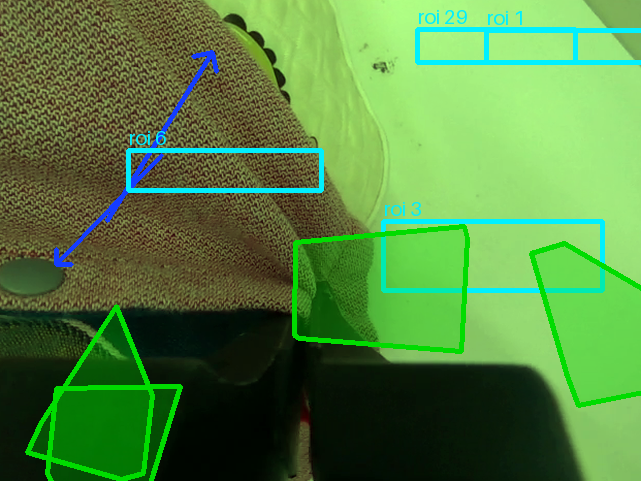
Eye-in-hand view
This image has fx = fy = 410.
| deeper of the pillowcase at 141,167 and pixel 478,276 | pixel 478,276 |
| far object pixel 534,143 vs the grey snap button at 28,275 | pixel 534,143 |
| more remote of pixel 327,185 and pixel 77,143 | pixel 327,185 |
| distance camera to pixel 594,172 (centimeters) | 27.6 |
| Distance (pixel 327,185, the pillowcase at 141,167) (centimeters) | 5.0 |
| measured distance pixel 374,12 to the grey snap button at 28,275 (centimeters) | 23.7 |
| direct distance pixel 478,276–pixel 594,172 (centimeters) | 11.4 |
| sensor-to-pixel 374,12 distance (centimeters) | 24.6 |
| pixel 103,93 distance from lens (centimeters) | 8.5 |
